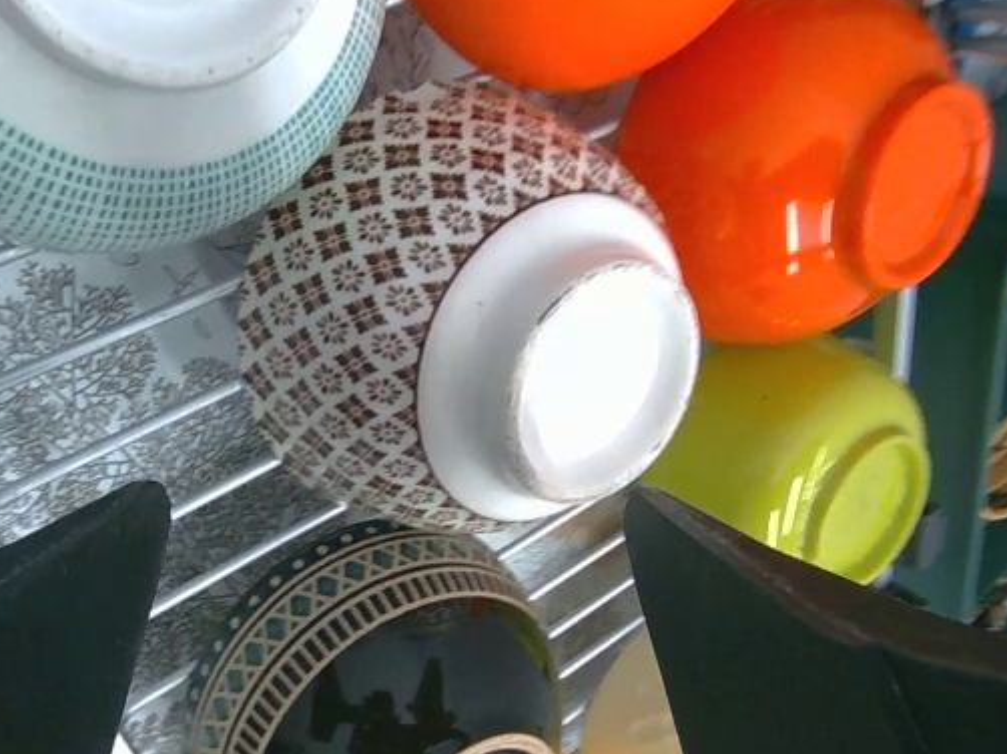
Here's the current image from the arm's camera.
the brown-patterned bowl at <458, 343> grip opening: 10.0cm
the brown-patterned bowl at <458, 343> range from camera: 15.1cm
